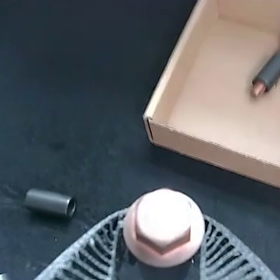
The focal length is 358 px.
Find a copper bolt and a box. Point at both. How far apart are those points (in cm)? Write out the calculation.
Copper bolt: pixel (161, 230), depth ≈ 10.6 cm
Box: pixel (238, 155), depth ≈ 25.6 cm
Gap across the image ≈ 5.7 cm
Depth gap = 25.6 - 10.6 = 15.0 cm
Distance = √(gap across the image² + depth gap²) = √(5.7² + 15.0²) = 16.0 cm
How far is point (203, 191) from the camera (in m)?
0.284
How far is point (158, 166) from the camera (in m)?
0.294
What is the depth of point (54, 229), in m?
0.277
